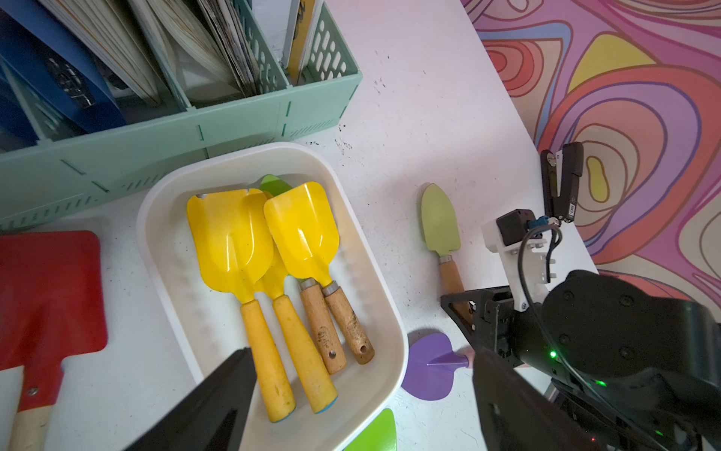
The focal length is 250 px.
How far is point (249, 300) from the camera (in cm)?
24.3
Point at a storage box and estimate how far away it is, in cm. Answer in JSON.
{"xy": [204, 312], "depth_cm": 23.6}
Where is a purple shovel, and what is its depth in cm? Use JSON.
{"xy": [434, 362], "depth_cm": 32.4}
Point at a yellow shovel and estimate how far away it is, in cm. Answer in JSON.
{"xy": [231, 235], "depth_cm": 23.0}
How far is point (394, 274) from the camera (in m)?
0.331
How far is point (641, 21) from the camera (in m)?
0.400
